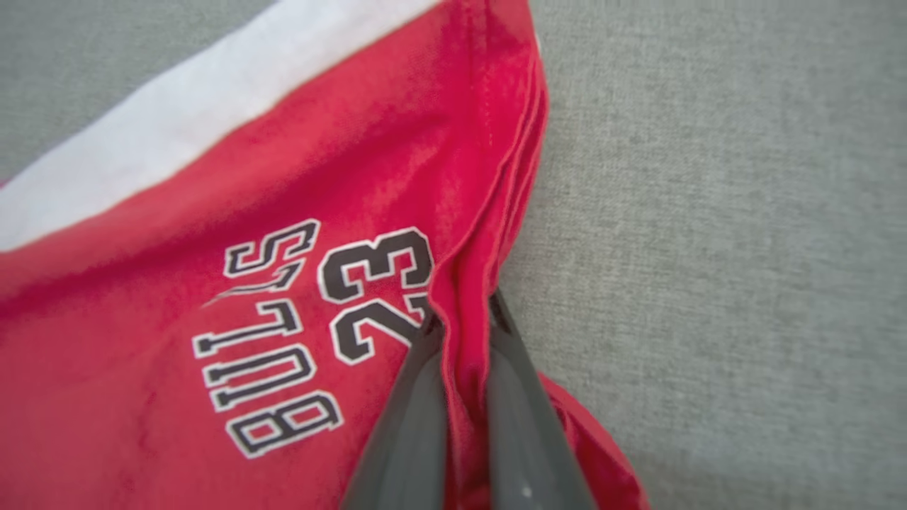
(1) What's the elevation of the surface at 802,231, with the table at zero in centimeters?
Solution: 0.0 centimetres
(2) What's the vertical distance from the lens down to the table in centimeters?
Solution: 9.4 centimetres
